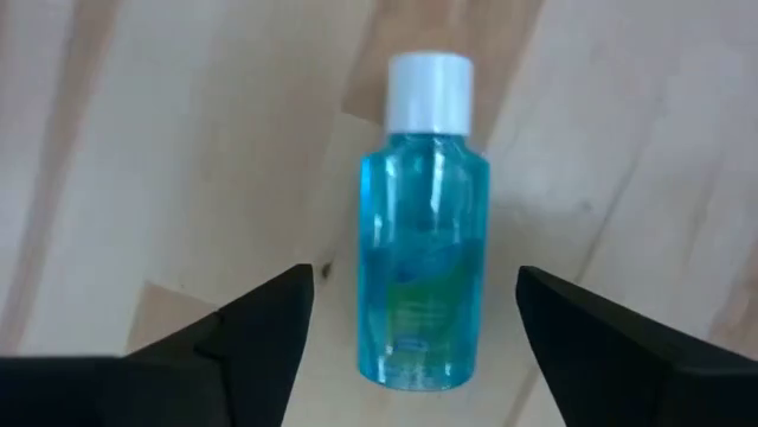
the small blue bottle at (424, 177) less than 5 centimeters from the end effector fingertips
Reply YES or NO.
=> YES
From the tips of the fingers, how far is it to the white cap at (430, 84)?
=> about 2.1 inches
